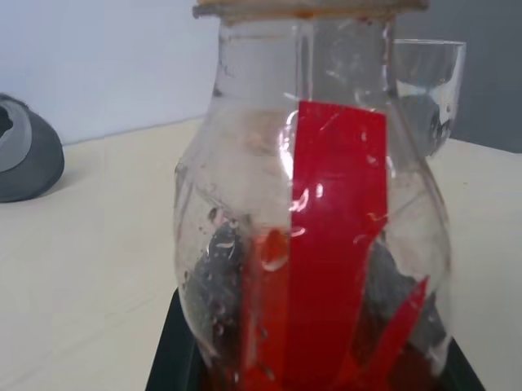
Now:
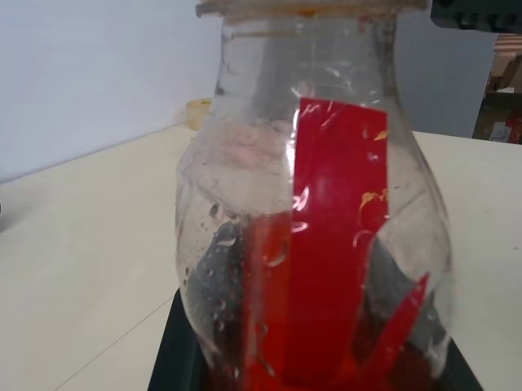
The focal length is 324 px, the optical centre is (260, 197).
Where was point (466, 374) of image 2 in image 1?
on the gripper
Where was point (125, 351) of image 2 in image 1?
hidden
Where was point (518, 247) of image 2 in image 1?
out of view
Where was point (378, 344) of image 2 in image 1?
on the gripper
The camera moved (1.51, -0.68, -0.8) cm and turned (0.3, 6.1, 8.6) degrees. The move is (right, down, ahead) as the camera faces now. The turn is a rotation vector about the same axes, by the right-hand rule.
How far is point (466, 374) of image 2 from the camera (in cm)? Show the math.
In image 1: it moves with the camera, so can't triangulate
Depth by eye ≈ 6.5 cm
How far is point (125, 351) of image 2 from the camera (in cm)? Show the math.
In image 1: hidden, so can't triangulate
Depth by eye ≈ 21.5 cm
